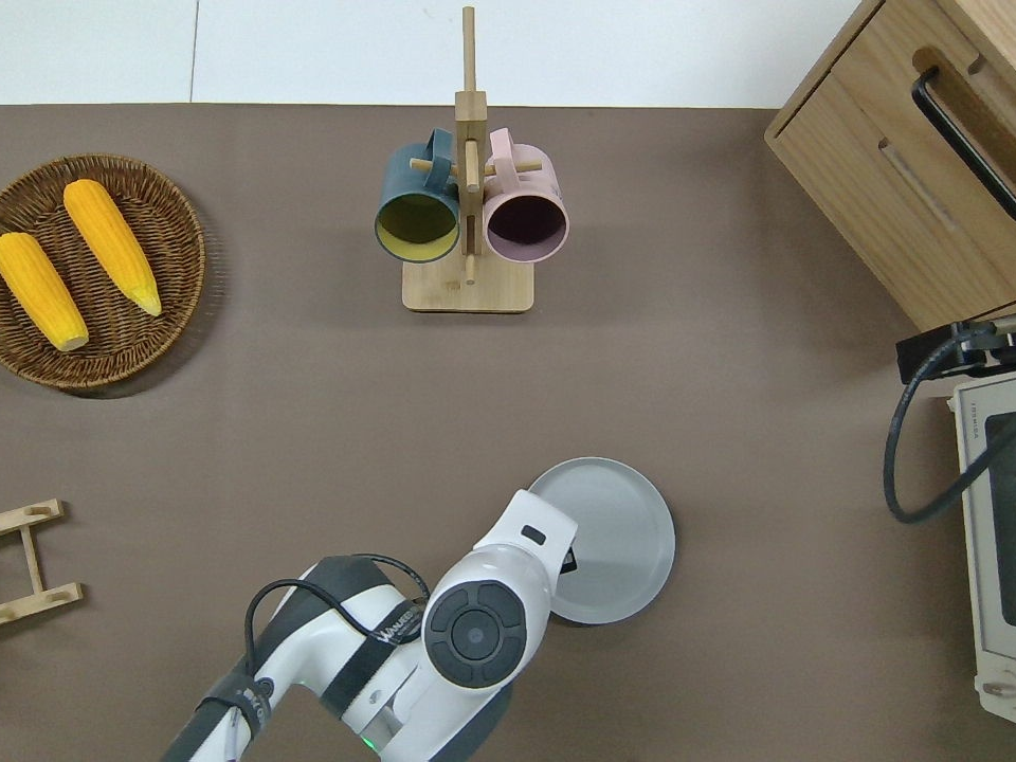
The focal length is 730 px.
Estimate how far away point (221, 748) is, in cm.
44.0
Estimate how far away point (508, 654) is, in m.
0.485
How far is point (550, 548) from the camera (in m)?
0.632
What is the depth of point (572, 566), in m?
0.746
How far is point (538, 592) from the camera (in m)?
0.540
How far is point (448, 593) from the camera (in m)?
0.497
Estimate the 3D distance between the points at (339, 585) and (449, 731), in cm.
12.9
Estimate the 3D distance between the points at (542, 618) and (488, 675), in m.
0.063
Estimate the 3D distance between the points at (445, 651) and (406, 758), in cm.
9.7
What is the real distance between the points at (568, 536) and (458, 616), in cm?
17.4
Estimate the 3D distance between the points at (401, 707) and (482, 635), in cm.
8.5
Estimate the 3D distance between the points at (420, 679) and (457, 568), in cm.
7.8
